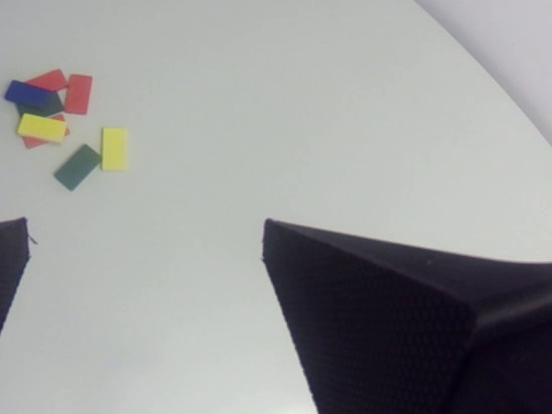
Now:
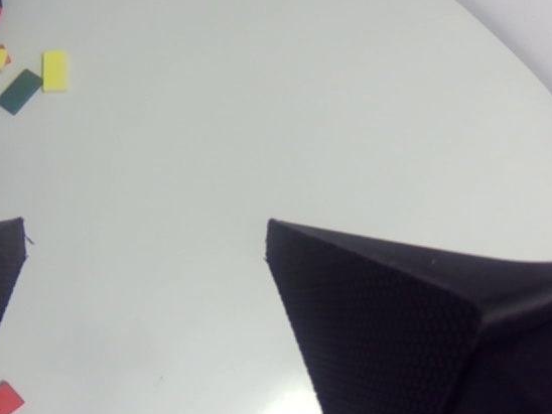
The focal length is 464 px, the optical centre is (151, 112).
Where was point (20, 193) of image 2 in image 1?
[74, 272]
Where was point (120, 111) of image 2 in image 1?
[176, 197]
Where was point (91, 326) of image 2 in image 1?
[133, 399]
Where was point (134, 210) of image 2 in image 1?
[182, 296]
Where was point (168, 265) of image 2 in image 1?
[209, 349]
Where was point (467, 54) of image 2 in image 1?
[505, 146]
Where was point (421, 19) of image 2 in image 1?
[466, 108]
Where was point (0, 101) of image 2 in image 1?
[58, 175]
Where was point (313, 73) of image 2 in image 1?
[361, 166]
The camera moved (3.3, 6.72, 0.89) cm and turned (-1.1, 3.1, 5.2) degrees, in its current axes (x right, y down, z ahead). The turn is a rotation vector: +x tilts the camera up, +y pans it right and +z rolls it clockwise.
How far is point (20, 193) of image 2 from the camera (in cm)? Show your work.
In image 1: (74, 272)
Lens distortion: too large to triangulate
Depth ≈ 35.6 cm
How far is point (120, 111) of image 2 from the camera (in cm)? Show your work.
In image 1: (176, 197)
Lens distortion: small
Corrected for the turn = (176, 197) rotated by (1.1, -3.1, -5.2) degrees = (158, 186)
Disparity in y = 186 - 111 = 75 px
Pixels from centre = 186 - 112 = 74 px
Depth = (focal length * move down - pixels from centre * move ahead) / disparity = (464 * 6.72 - 74 * 0.89) / 75 = (3118.08 - 65.86) / 75 = 3052.22 / 75 = 40.7 cm
